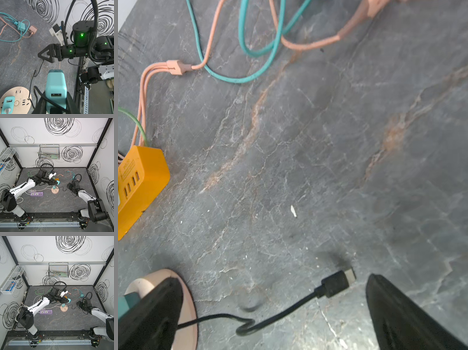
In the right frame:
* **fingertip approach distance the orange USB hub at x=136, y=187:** 134 mm
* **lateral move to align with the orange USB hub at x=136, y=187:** 155 mm to the left
